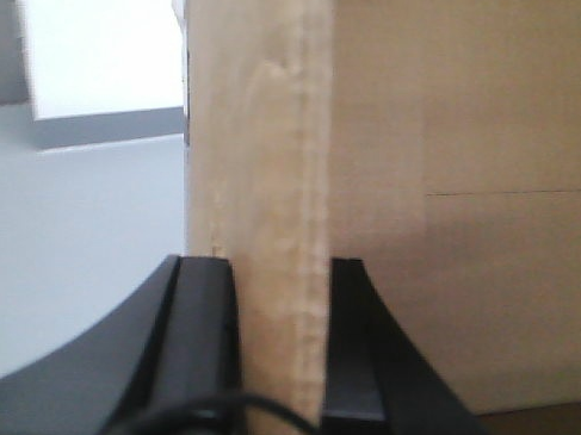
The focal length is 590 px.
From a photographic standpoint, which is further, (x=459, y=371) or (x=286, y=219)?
(x=459, y=371)

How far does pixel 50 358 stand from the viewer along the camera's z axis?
7.3cm

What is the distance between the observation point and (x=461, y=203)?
363mm

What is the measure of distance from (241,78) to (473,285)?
30.3 cm

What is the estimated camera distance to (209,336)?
0.08m

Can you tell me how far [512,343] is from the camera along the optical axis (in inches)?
14.88

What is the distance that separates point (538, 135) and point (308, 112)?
0.34 metres

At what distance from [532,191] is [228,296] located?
1.094 feet

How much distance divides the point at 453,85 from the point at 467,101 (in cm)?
1.3

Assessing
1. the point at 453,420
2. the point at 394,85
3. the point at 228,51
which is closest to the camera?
the point at 453,420

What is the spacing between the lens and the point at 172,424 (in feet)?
0.21

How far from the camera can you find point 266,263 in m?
0.08

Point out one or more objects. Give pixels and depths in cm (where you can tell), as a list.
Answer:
- box (259,143): 8.4 cm
- black cable (189,420)

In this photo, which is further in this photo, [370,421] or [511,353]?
[511,353]

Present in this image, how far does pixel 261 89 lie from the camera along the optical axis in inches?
3.21

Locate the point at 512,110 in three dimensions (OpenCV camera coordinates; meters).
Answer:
(0.137, -0.067, 0.374)

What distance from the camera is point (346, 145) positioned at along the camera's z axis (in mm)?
362

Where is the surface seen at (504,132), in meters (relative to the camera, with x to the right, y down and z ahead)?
(0.130, -0.052, 0.370)
